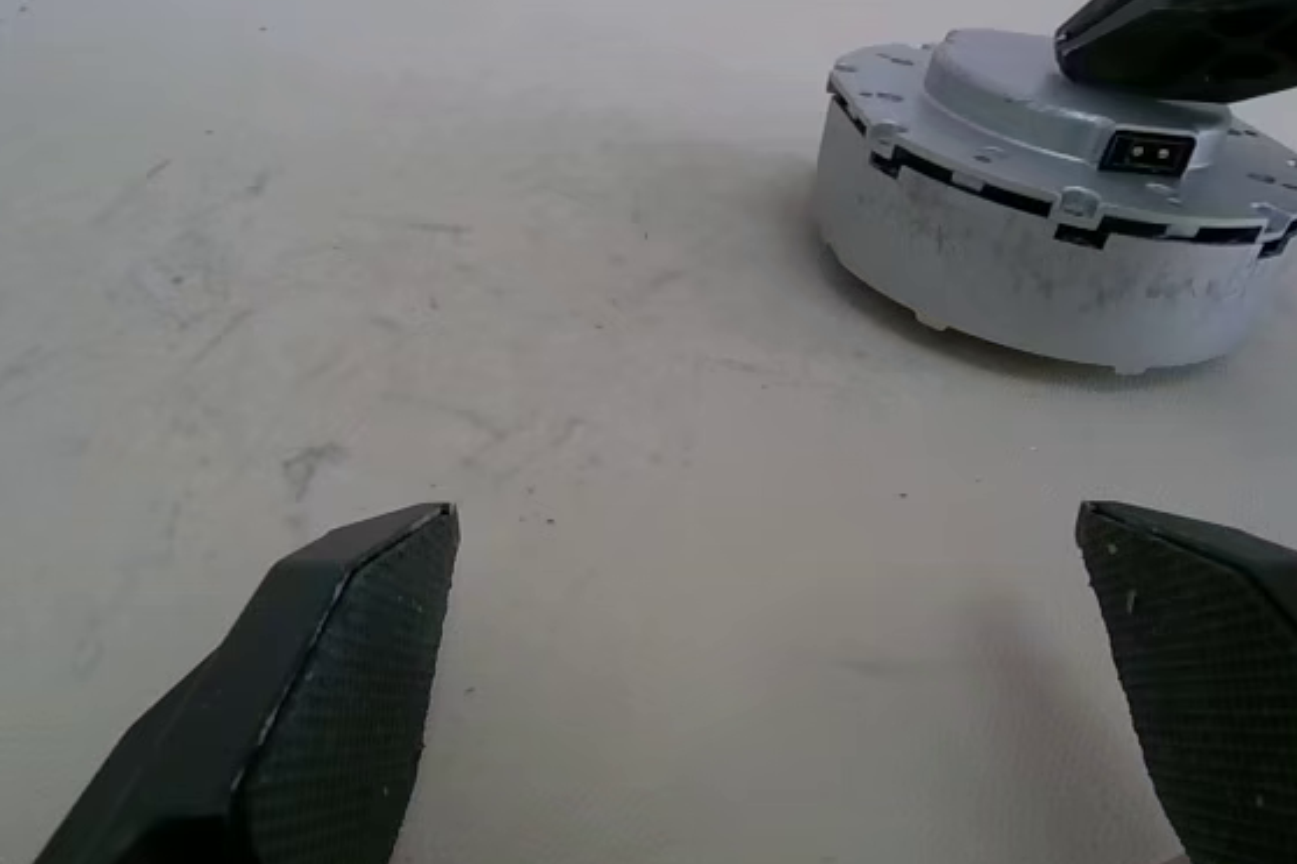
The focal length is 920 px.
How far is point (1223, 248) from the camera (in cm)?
15.7
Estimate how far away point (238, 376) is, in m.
0.146
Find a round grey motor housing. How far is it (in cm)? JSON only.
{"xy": [1049, 215], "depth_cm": 15.7}
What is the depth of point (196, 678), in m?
0.065
